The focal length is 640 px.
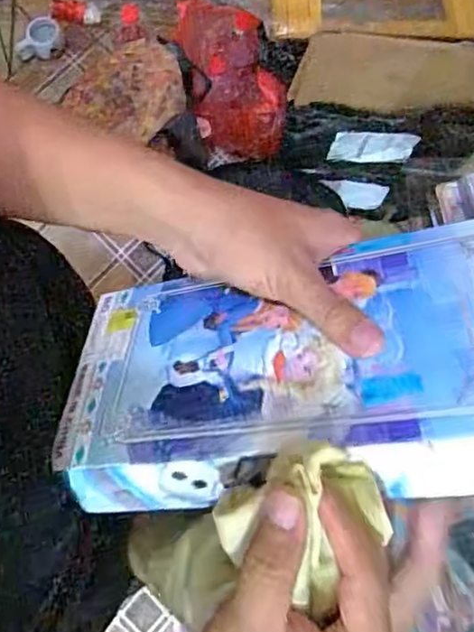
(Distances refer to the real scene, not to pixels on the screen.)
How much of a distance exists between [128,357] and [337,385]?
0.127 meters

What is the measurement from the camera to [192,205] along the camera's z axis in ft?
1.109

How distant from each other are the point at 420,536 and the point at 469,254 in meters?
0.133

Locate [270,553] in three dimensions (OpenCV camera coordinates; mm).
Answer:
(11, 89, 283)

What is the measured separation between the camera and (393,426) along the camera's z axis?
11.72 inches

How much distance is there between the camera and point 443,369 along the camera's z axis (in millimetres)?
302

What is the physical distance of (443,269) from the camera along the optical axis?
13.14 inches

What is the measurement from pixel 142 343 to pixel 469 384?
0.179 meters

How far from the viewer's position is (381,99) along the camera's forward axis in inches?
41.47

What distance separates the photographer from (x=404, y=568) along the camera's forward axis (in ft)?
1.051

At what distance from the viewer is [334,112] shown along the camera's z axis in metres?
1.083

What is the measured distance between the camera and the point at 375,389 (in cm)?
30.9

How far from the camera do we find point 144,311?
1.312 ft

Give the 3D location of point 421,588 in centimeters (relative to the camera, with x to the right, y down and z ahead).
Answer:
(7.8, 11.1, 32.1)

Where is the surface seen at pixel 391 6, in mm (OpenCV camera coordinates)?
(237, -475, 916)

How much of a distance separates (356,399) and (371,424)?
0.045 feet
